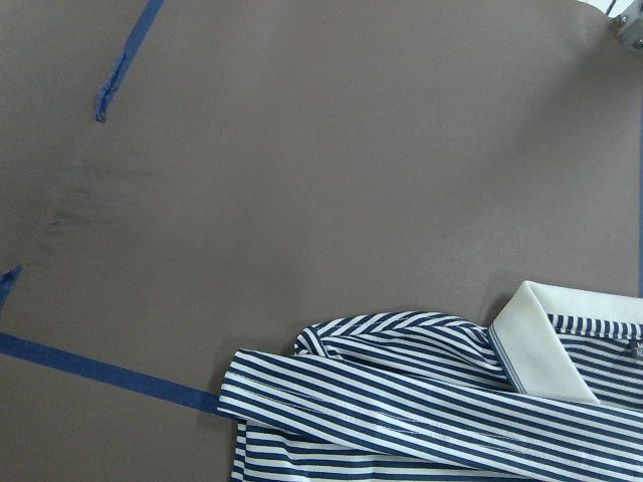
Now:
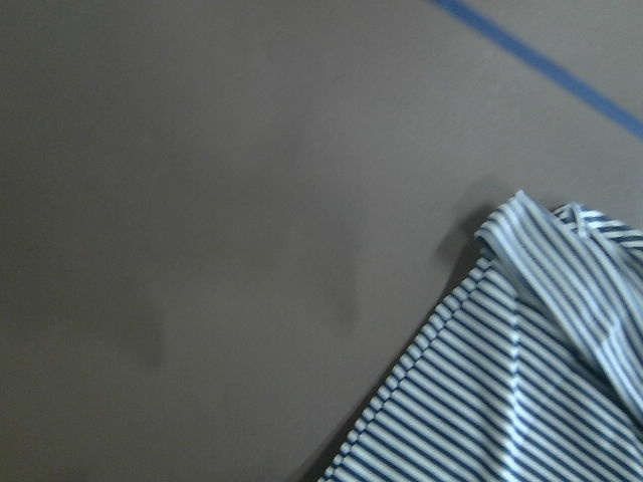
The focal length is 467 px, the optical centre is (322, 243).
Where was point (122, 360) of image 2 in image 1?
out of view
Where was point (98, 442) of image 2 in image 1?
out of view
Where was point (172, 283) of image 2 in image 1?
out of view
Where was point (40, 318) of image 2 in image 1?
out of view
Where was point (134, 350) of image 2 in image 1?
out of view
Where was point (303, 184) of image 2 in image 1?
out of view
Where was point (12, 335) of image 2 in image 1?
out of view
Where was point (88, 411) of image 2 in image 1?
out of view
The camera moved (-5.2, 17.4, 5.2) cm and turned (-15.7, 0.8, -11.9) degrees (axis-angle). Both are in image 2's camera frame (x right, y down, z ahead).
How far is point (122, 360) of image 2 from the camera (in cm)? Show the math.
Match in image 1: out of view, so can't triangulate
Estimated depth ≈ 19.8 cm
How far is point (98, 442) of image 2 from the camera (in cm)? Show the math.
Match in image 1: out of view, so can't triangulate
Estimated depth ≈ 19.6 cm
